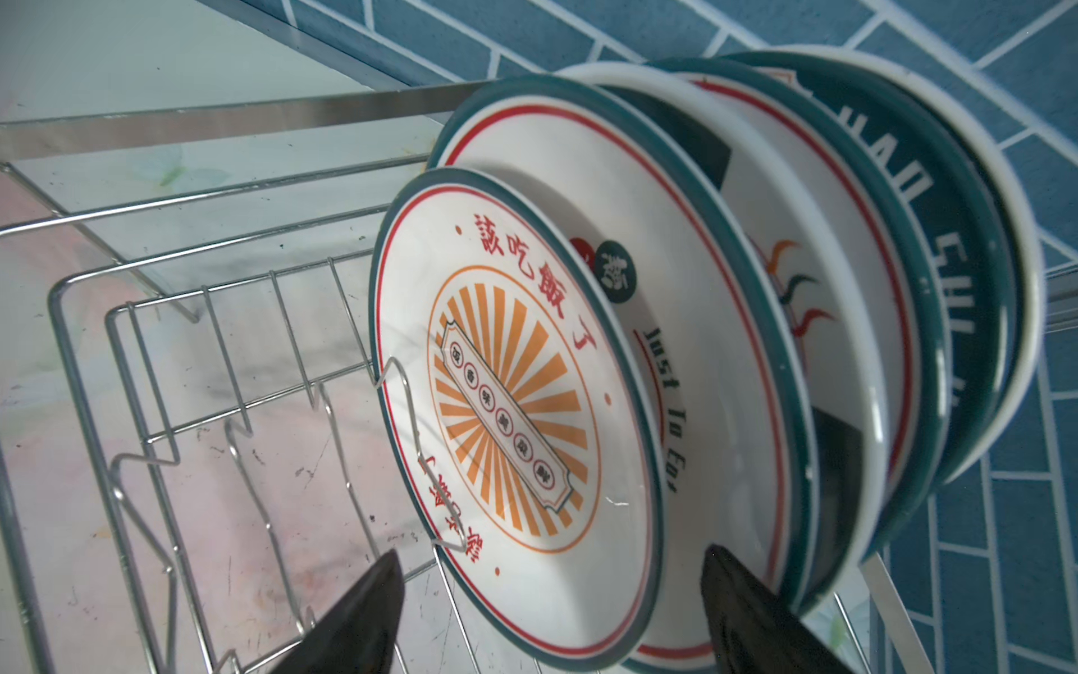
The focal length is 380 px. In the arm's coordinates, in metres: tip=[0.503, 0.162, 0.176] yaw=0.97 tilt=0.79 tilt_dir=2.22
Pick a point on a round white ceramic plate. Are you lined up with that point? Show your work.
Round white ceramic plate: pixel (492, 317)
Going straight down, the gripper lands at: (483, 521)
Error right in the image: about -0.009 m (measured in the arm's xy plane; from this camera angle, the point appears right of the landing spot)
Error up in the image: about 0.074 m
Image right, in the arm's axes = (cos(yaw), sin(yaw)) = (cos(0.97), sin(0.97)) = (0.565, 0.825)
Image up, in the arm's axes = (-sin(yaw), cos(yaw)) = (-0.825, 0.565)
Move = error right * image right + error up * image up = -0.009 * (0.565, 0.825) + 0.074 * (-0.825, 0.565) = (-0.066, 0.034) m
New position = tip + move = (0.503, 0.162) + (-0.066, 0.034) = (0.437, 0.196) m
Length of the move = sqrt((-0.066)^2 + 0.034^2) = 0.074 m
Lined up (within 0.02 m)? 0.074 >= 0.02, so no
